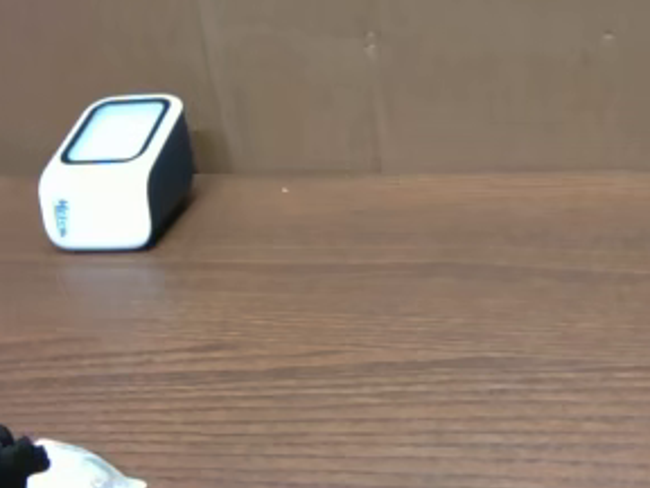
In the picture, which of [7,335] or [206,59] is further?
[206,59]

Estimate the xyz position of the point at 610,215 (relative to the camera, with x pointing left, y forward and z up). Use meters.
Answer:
(-0.214, 0.527, 0.021)

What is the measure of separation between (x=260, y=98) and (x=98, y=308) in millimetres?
248

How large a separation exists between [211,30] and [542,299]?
1.251 feet

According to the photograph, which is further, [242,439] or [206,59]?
[206,59]

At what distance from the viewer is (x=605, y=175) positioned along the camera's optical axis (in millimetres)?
587

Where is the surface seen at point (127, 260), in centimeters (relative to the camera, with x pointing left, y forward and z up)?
(14.6, 57.4, -1.2)

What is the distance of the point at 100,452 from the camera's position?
0.390 m

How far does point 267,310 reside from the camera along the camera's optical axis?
48.5cm

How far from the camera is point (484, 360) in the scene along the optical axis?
404 millimetres

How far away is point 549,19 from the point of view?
553mm

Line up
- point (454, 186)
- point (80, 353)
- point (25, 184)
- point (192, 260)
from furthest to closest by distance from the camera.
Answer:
point (25, 184) > point (454, 186) > point (192, 260) > point (80, 353)

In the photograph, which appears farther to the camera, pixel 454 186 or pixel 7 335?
pixel 454 186

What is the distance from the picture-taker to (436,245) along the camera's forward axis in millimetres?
528

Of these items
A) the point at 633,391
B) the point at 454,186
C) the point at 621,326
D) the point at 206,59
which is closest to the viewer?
the point at 633,391

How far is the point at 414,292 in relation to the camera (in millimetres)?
477

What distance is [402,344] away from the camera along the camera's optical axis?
16.90 inches

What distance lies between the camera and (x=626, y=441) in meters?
0.332

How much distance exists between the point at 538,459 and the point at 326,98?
0.399 m

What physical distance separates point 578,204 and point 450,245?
0.113 m

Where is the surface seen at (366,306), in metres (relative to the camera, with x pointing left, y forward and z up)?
(-0.028, 0.469, -0.039)

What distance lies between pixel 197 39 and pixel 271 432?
0.399 m

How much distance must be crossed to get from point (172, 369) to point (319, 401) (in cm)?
9.7
